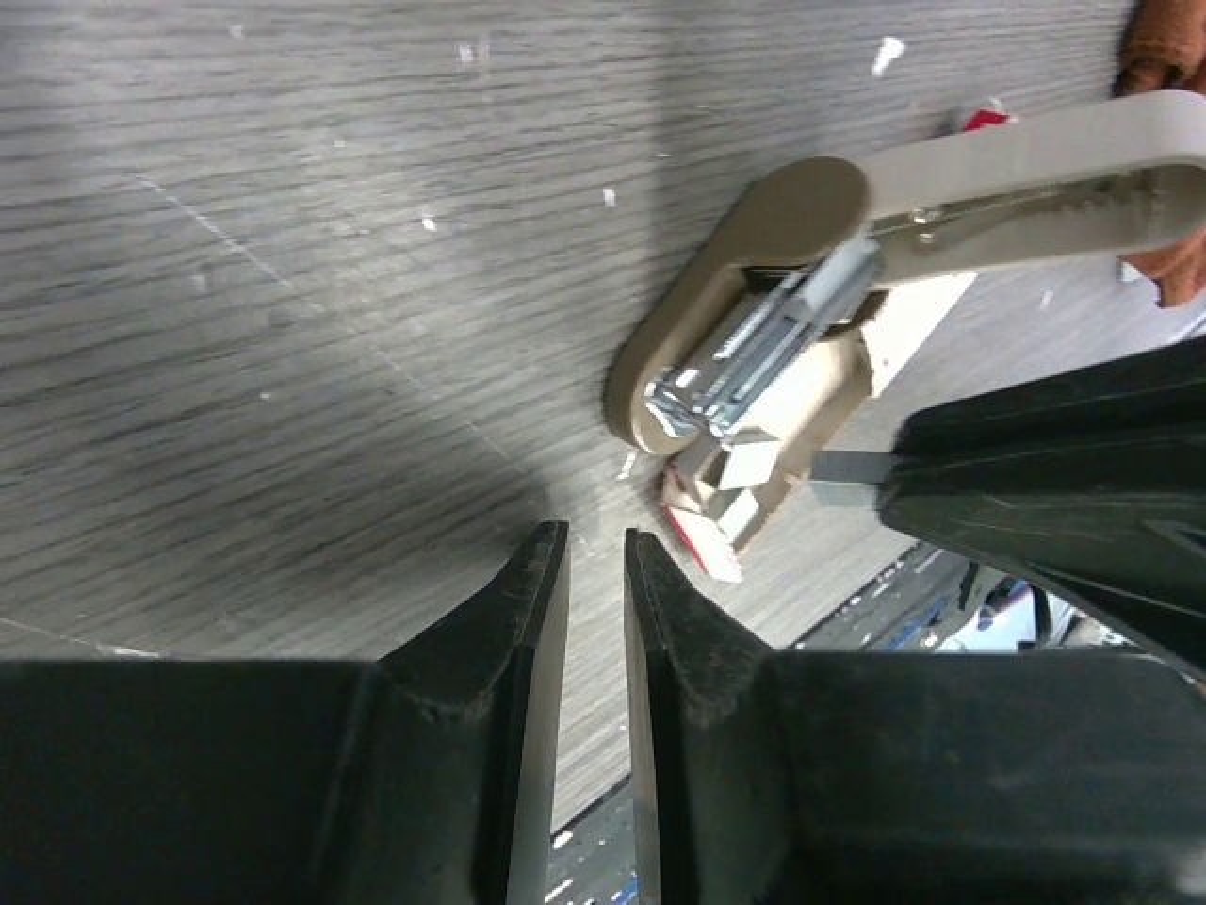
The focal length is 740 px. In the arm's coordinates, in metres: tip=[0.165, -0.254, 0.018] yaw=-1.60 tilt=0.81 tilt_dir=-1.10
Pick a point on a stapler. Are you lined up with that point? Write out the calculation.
Stapler: pixel (1099, 178)
Spot straight below the gripper: (568, 523)
Error right in the image ≈ 0.071 m
Error up in the image ≈ 0.068 m
Image right, in the arm's axes = (cos(yaw), sin(yaw)) = (cos(-1.60), sin(-1.60)) = (-0.029, -1.000)
Image up, in the arm's axes = (-sin(yaw), cos(yaw)) = (1.000, -0.029)
Move = error right * image right + error up * image up = 0.071 * (-0.029, -1.000) + 0.068 * (1.000, -0.029) = (0.066, -0.073) m
New position = tip + move = (0.165, -0.254) + (0.066, -0.073) = (0.231, -0.327) m
Distance to move = sqrt(0.066^2 + (-0.073)^2) = 0.098 m
Lined up (within 0.02 m)? 0.098 >= 0.02, so no
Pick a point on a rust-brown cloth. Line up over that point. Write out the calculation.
Rust-brown cloth: pixel (1165, 46)
Spot straight below the gripper: (568, 523)
Error right in the image ≈ 0.230 m
Error up in the image ≈ 0.087 m
Image right, in the arm's axes = (cos(yaw), sin(yaw)) = (cos(-1.60), sin(-1.60)) = (-0.029, -1.000)
Image up, in the arm's axes = (-sin(yaw), cos(yaw)) = (1.000, -0.029)
Move = error right * image right + error up * image up = 0.230 * (-0.029, -1.000) + 0.087 * (1.000, -0.029) = (0.080, -0.233) m
New position = tip + move = (0.165, -0.254) + (0.080, -0.233) = (0.245, -0.487) m
Distance to move = sqrt(0.080^2 + (-0.233)^2) = 0.246 m
Lined up already (within 0.02 m)? 0.246 >= 0.02, so no
